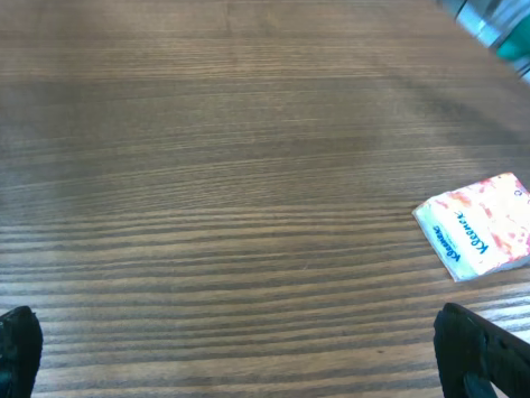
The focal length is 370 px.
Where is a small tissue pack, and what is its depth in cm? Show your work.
Location: (487, 228)
Endpoints: (462, 188), (514, 266)
Size in pixels = sqrt((514 - 462)^2 + (266 - 188)^2) = 94 px
Actual size ≈ 5.6 cm
Depth = focal length * actual size / size in pixels = 370 * 5.6 / 94 = 22.0 cm
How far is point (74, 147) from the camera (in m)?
0.252
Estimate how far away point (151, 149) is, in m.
0.259
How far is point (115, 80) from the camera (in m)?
0.286
